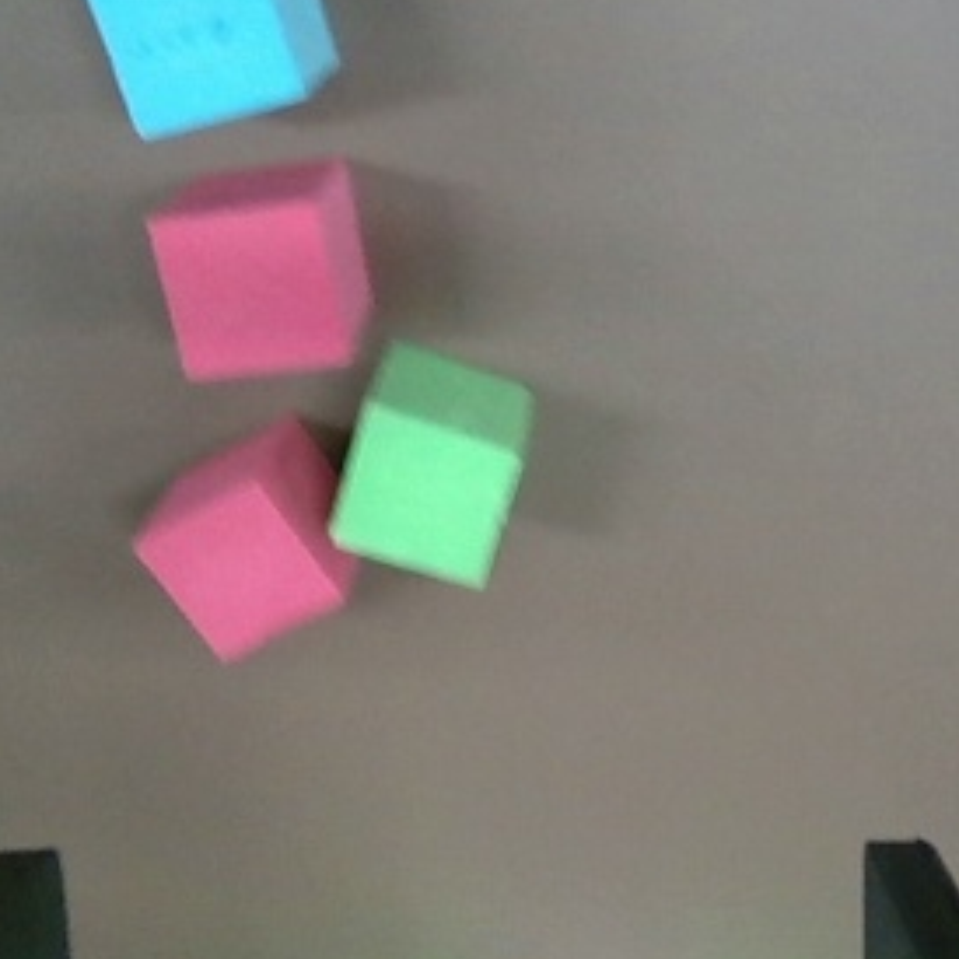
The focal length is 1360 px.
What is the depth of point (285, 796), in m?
0.64
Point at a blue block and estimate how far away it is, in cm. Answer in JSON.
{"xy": [211, 8], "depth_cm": 42.5}
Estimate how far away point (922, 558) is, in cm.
56.3
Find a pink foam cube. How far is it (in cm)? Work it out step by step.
Location: (236, 540)
Edges: (207, 460), (297, 626)
Apparent size = √((297 - 207)² + (626 - 460)²) = 189 px
Real size ≈ 7.7 cm
Depth = focal length · real size / apparent size = 1360 · 7.7 / 189 = 55.4 cm
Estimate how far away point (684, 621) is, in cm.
58.3
